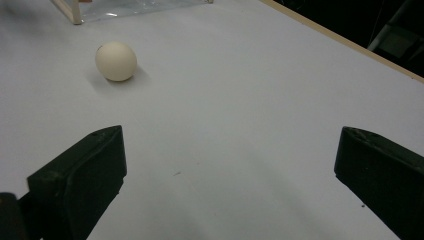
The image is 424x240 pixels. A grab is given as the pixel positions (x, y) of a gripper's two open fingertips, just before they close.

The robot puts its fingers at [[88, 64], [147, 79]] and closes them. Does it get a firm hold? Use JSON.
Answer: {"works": true}

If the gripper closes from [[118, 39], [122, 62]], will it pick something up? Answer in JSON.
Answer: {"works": false, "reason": "finger_hits_object"}

